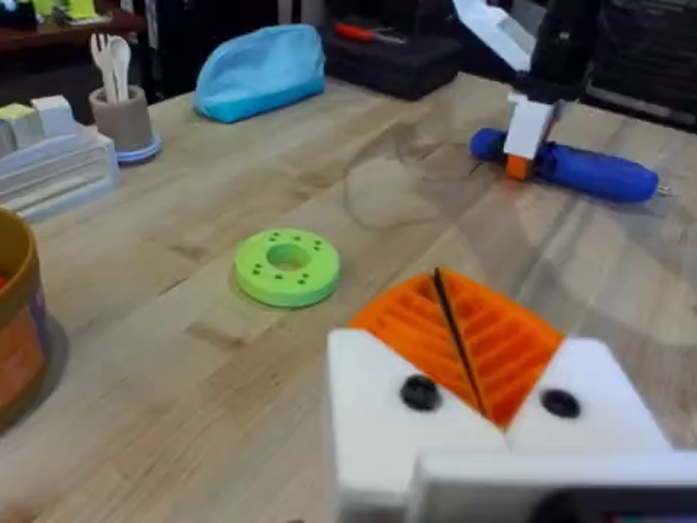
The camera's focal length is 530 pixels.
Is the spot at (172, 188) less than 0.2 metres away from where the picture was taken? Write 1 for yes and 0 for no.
0
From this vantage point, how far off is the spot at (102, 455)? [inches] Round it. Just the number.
12
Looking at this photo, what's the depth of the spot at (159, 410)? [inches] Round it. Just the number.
13
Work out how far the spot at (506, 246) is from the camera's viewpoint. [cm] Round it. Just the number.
53
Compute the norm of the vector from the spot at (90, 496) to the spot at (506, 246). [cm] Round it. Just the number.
41
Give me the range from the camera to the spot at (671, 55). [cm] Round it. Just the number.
152
